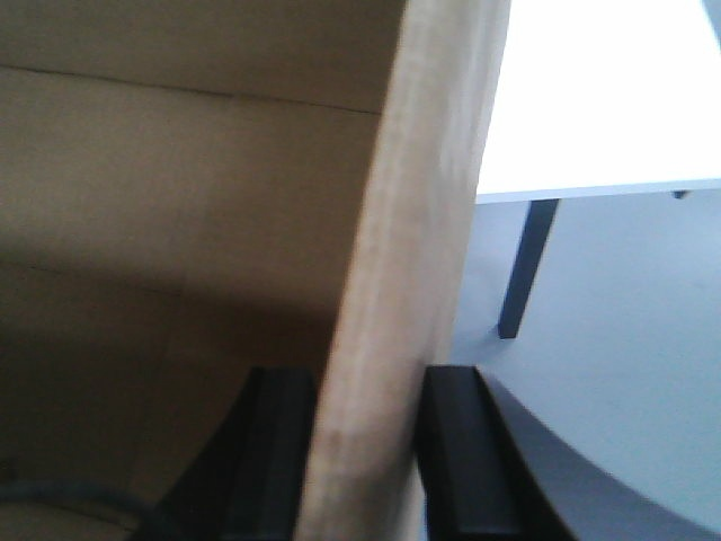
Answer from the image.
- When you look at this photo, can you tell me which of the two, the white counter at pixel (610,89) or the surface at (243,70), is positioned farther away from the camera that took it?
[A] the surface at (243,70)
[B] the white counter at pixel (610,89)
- B
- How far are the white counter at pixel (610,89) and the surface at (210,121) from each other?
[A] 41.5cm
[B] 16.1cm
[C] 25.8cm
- A
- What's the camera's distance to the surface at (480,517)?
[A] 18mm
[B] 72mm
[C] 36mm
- B
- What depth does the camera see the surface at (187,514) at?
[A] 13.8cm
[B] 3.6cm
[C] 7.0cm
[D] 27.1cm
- C
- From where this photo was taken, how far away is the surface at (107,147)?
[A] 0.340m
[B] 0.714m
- A
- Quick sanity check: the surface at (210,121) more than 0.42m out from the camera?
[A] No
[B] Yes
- A
